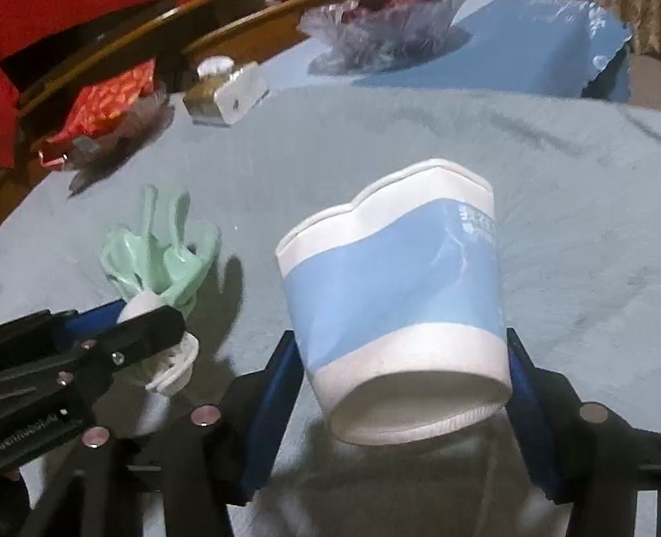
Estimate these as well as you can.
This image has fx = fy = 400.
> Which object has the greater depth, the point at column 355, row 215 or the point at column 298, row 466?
The point at column 298, row 466.
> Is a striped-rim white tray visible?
nope
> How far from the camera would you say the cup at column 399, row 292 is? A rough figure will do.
0.10 m or so.
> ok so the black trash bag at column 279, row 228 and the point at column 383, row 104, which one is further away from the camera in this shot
This image doesn't seem to have a black trash bag in it.
